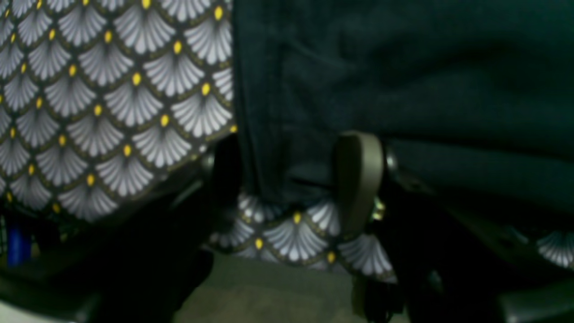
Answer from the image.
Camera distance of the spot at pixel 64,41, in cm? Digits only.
13.1
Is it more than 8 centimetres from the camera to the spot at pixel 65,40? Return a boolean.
True
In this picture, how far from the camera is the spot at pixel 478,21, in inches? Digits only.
4.2
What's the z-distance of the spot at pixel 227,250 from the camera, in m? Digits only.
0.131
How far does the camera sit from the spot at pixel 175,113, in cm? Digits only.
12.9
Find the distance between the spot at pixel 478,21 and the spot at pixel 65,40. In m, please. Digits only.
0.209
